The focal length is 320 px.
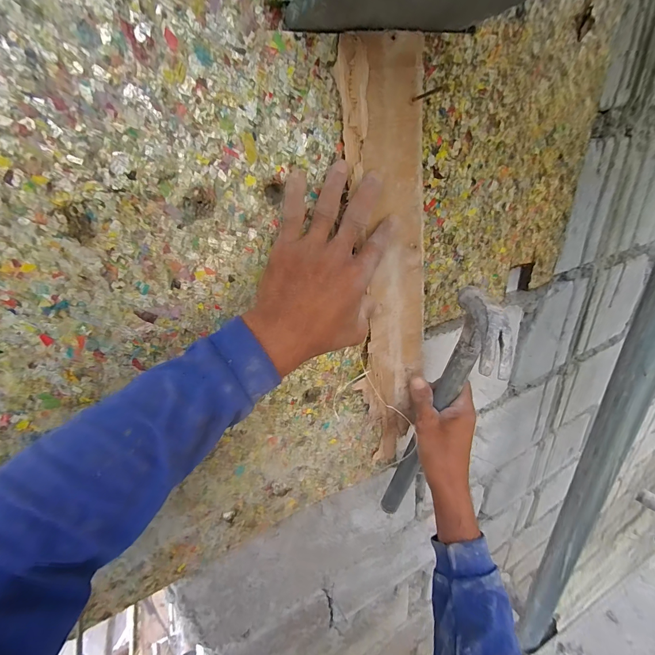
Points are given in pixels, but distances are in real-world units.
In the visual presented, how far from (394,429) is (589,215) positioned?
0.471m

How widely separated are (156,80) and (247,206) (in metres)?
0.095

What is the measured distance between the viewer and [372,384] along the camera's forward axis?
1.246 ft

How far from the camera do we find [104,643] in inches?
33.92

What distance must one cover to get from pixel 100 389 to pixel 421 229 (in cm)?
32.8

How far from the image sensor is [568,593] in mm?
1892

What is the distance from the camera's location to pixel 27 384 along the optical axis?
0.769 ft

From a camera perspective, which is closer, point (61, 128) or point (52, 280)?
point (61, 128)

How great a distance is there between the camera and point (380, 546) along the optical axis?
2.058 feet

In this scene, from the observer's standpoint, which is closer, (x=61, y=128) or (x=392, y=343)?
(x=61, y=128)

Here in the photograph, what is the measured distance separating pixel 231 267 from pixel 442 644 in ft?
1.300

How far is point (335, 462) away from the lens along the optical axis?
414mm

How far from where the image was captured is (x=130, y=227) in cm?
23.1

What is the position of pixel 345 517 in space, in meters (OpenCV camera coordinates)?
(0.028, 0.304, 0.518)

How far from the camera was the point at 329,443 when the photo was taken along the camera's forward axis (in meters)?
0.399

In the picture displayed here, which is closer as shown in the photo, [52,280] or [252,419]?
[52,280]

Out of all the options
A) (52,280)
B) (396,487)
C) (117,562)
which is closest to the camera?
(52,280)

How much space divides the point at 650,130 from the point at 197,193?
2.269 feet

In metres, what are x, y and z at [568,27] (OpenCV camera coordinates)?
(0.255, -0.316, 0.340)

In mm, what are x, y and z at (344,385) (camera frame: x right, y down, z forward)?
(20, 68, 380)

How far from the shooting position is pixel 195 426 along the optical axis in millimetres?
224

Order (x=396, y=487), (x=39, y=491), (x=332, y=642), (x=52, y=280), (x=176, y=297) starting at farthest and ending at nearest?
1. (x=332, y=642)
2. (x=396, y=487)
3. (x=176, y=297)
4. (x=52, y=280)
5. (x=39, y=491)

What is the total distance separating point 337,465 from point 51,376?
1.036 feet
